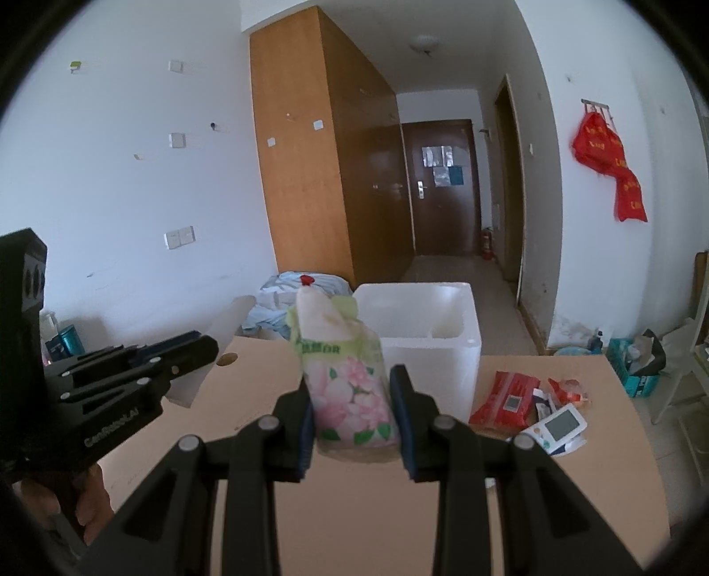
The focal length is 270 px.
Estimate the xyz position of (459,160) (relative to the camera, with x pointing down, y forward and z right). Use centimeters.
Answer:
(-197.7, 322.9, 145.2)

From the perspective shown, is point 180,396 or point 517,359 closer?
point 180,396

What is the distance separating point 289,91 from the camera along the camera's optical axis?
133.3 cm

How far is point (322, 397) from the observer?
0.303ft

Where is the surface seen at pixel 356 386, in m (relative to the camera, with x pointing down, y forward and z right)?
(0.030, 0.094, 0.000)

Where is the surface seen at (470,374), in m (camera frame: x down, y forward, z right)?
(0.075, 0.255, 0.118)

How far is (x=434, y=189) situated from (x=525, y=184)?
2034 millimetres

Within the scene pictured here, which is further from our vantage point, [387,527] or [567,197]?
[567,197]

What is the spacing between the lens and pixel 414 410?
0.085m

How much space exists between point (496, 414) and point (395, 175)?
303.0 centimetres

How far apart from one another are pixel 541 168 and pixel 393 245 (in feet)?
5.579

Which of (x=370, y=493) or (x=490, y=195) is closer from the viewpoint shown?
(x=370, y=493)

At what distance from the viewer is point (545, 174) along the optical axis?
1.204 meters

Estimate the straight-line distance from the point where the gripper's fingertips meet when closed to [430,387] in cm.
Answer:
17.5

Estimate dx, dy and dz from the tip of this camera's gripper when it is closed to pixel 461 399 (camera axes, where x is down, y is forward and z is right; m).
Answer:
(0.071, 0.141, 0.115)

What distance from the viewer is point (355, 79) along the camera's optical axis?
1.644 meters

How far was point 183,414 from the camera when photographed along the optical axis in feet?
1.339

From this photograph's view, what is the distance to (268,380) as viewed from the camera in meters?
0.498

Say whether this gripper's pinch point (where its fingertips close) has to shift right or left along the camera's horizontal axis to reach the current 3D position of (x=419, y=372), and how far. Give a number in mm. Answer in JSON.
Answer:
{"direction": "right", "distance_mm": 65}

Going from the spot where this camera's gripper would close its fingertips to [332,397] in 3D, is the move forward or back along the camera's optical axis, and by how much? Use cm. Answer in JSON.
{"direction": "back", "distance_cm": 3.7}

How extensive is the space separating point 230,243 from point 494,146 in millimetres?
2918

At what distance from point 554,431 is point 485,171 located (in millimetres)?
3841

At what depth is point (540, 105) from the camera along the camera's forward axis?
38.14 inches

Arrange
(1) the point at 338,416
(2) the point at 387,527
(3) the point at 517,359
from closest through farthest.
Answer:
(1) the point at 338,416 < (2) the point at 387,527 < (3) the point at 517,359

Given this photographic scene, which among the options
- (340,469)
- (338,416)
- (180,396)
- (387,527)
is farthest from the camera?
(340,469)

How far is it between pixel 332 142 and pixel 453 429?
1.680 m

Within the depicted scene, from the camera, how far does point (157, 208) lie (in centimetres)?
98.3
